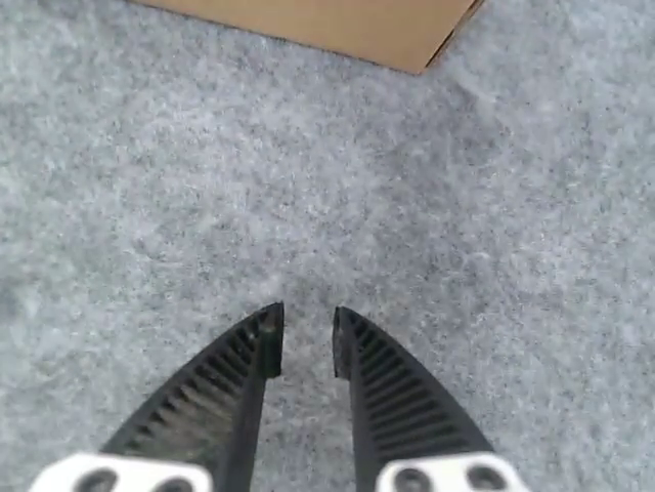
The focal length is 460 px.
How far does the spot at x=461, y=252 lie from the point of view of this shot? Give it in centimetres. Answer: 16.2
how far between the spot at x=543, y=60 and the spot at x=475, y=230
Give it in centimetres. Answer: 7.8
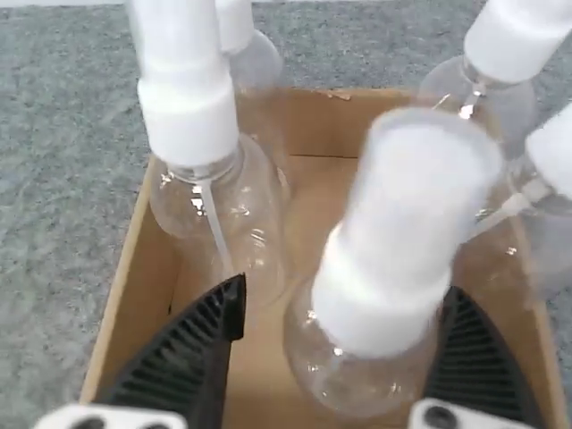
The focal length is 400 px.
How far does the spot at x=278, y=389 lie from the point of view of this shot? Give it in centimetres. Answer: 17.6
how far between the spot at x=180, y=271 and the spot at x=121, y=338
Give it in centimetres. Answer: 5.9
